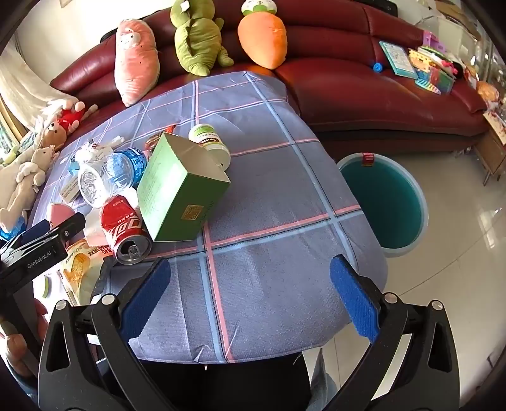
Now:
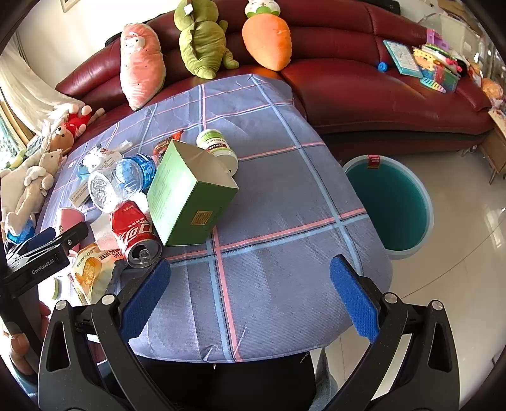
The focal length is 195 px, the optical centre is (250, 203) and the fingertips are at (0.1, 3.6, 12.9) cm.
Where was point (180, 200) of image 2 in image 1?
[170, 194]
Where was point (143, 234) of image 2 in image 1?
[132, 230]
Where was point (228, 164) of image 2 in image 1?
[220, 158]
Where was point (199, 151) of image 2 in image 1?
[191, 145]
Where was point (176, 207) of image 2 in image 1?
[166, 201]
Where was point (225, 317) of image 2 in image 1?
[216, 315]
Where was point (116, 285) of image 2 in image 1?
[105, 282]
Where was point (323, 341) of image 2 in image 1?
[319, 341]
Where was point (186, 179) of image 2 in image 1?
[177, 172]
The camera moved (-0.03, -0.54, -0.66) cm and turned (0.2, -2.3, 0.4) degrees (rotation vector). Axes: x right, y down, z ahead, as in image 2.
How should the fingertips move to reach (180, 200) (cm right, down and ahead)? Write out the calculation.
In image 1: (170, 194)
Lens distortion: small
Without the rotation = (170, 194) rotated by (-0.2, 2.3, -0.4) degrees = (179, 195)
Parallax in y = 195 - 200 = -5 px, too small to triangulate
Depth ~ 19.0 cm
Right of the camera ~ -7.1 cm
Down from the camera ~ -0.3 cm
From the fingertips = (right, down, depth) - fingertips = (-7.1, -0.3, 19.0) - (0.1, 3.6, 12.9) = (-7.2, -3.9, 6.1) cm
Is that point where the fingertips would close? no
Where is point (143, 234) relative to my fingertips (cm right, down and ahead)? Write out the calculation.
In image 1: (132, 230)
Lens distortion: too large to triangulate
Depth ~ 22.1 cm
Right of the camera ~ -13.8 cm
Down from the camera ~ 4.0 cm
From the fingertips = (right, down, depth) - fingertips = (-13.8, 4.0, 22.1) - (0.1, 3.6, 12.9) = (-13.9, 0.4, 9.2) cm
Is that point where the fingertips would close? no
